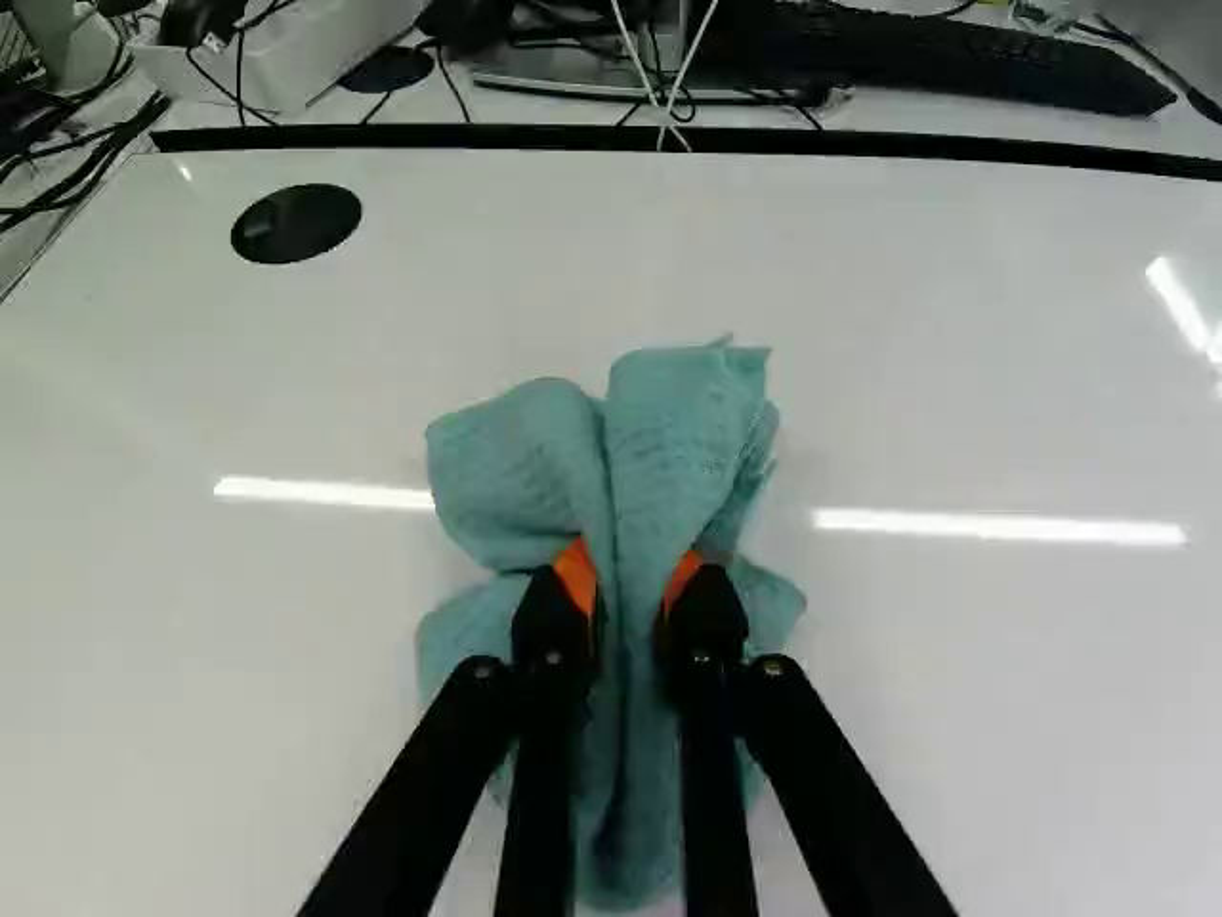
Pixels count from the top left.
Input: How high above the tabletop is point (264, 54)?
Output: 1.8 inches
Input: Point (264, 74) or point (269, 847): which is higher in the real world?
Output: point (264, 74)
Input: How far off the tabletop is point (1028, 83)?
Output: 0.9 inches
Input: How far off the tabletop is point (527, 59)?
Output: 0.7 inches
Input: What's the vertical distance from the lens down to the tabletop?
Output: 7.8 inches
